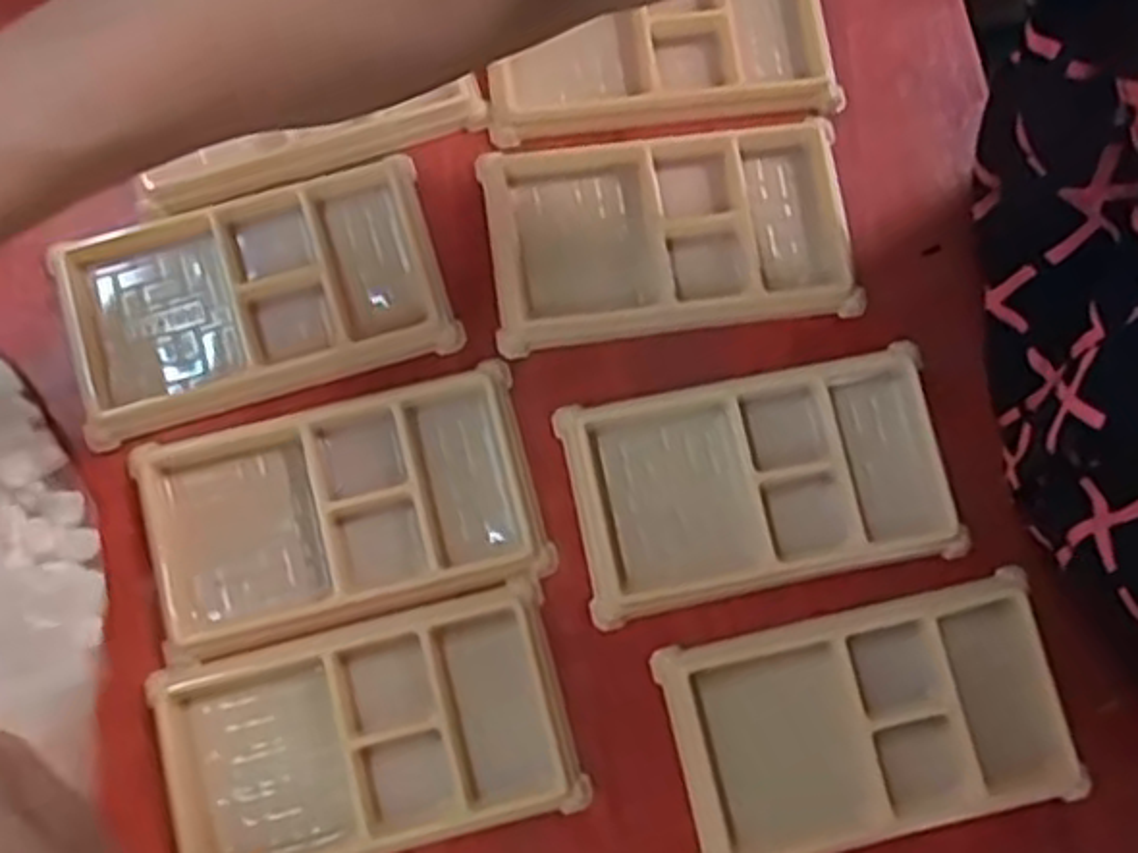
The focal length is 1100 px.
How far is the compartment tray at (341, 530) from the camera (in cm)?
39.6
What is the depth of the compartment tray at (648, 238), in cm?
42.3
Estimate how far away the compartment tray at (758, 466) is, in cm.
40.3
